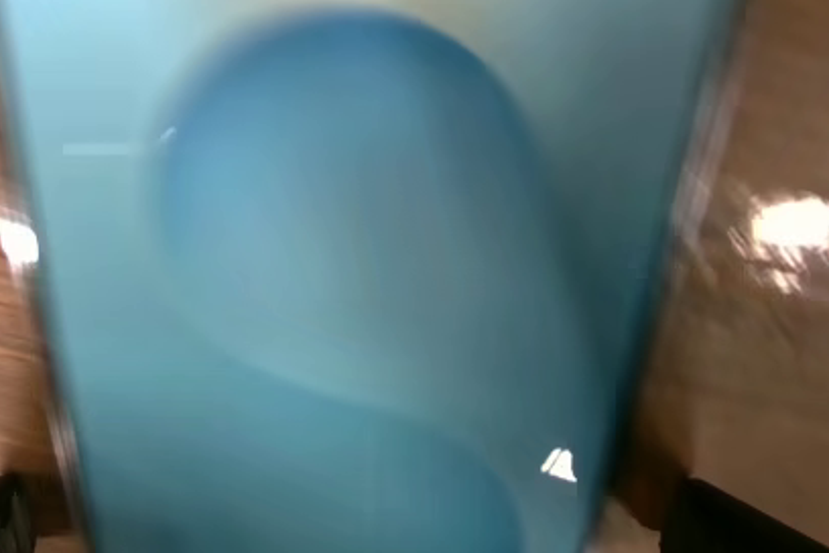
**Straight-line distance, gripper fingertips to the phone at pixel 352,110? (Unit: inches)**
2.2

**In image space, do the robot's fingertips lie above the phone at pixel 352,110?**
no

